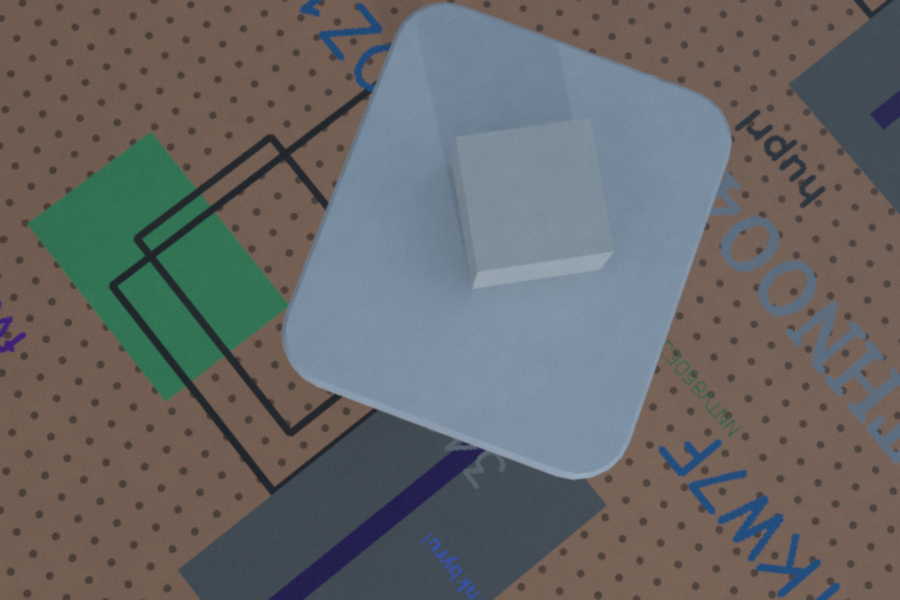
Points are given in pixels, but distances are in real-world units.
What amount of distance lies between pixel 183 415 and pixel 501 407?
0.217 metres

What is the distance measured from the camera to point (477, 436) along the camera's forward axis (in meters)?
0.320

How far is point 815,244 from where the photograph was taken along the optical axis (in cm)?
52.9

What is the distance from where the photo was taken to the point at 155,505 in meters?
0.506

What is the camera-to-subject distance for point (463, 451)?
513 millimetres

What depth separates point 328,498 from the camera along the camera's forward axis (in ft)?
1.668

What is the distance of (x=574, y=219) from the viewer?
1.004ft

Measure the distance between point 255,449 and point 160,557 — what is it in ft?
0.159

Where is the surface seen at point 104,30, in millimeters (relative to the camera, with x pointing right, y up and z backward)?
(-125, 97, -531)

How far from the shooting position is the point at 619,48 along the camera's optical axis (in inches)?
21.17

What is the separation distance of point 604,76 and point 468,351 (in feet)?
0.230

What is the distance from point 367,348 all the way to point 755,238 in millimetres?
245

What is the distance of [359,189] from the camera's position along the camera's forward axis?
327mm

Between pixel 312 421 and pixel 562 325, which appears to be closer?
pixel 562 325

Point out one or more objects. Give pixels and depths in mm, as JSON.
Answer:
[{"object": "block", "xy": [531, 202], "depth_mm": 306}]

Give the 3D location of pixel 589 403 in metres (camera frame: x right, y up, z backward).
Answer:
(0.030, -0.023, -0.322)

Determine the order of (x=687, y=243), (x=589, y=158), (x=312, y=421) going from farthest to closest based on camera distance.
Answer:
1. (x=312, y=421)
2. (x=687, y=243)
3. (x=589, y=158)

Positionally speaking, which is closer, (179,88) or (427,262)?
(427,262)
